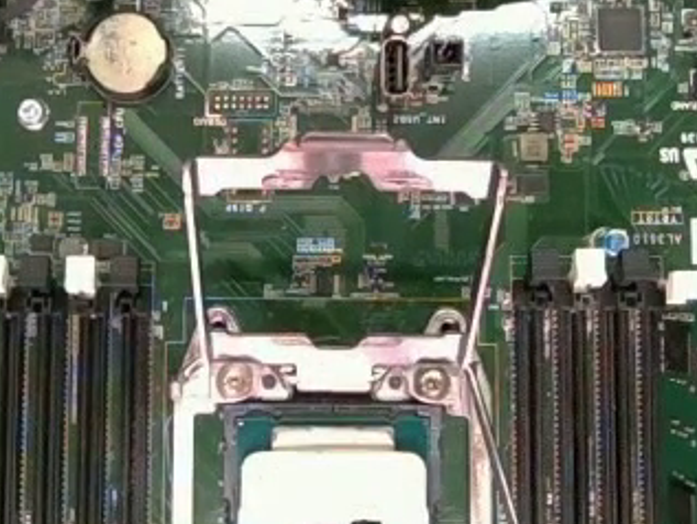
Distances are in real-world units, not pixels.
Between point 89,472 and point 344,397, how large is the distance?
2.47 inches

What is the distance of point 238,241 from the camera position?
0.697ft

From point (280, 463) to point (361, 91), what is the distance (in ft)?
0.300

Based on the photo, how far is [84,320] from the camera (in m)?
0.204

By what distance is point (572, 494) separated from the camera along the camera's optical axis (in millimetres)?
212

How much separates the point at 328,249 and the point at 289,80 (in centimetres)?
4.3

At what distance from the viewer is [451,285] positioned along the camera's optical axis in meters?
0.215

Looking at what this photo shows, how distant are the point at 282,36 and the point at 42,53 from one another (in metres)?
0.060

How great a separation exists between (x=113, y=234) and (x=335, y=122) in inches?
2.39

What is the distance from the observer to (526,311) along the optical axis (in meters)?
0.213

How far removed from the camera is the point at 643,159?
21.9cm

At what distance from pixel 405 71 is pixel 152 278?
0.257 feet

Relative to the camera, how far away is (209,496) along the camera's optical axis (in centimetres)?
20.8

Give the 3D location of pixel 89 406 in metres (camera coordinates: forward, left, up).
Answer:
(0.206, 0.062, -0.034)

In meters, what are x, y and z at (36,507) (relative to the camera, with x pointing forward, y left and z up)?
(0.204, 0.074, -0.058)

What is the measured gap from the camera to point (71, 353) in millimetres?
207

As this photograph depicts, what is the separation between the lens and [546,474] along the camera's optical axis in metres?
0.212

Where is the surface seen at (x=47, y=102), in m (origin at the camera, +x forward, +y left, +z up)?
(0.211, 0.075, 0.040)
